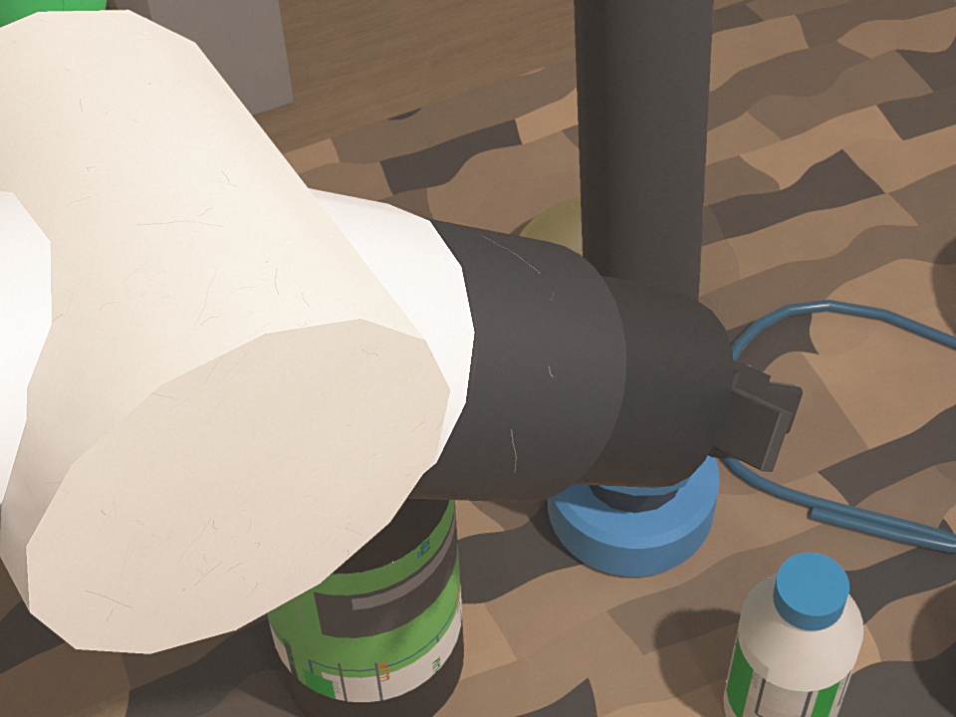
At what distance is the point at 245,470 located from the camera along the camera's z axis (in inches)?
14.03

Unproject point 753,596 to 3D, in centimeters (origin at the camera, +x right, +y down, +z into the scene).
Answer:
(11.9, 10.3, 73.6)

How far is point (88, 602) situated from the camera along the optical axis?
0.358 metres

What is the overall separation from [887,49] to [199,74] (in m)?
0.745

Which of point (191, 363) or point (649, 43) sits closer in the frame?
point (191, 363)

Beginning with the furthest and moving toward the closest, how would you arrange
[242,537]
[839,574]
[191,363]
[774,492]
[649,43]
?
[774,492], [839,574], [649,43], [242,537], [191,363]

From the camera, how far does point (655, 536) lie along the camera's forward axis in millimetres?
813

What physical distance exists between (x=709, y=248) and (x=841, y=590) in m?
0.307

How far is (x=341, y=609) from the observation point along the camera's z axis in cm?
69.1

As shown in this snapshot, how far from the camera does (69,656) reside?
0.820m

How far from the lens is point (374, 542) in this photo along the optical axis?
2.141ft

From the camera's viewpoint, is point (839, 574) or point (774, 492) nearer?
point (839, 574)

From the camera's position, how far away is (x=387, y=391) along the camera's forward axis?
365 millimetres

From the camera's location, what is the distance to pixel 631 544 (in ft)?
2.668

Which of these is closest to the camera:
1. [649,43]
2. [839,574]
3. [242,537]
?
[242,537]

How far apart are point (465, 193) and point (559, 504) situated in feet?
0.788

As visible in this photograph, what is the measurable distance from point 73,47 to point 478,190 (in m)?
0.624

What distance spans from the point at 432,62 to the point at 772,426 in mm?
1745

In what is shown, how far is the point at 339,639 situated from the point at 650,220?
8.63 inches

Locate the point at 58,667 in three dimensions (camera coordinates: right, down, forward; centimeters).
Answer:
(-20.2, 14.8, 81.7)

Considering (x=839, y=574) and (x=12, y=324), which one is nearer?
(x=12, y=324)

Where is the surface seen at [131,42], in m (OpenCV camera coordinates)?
(-0.079, -0.072, 0.388)

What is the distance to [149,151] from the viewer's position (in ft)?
1.176
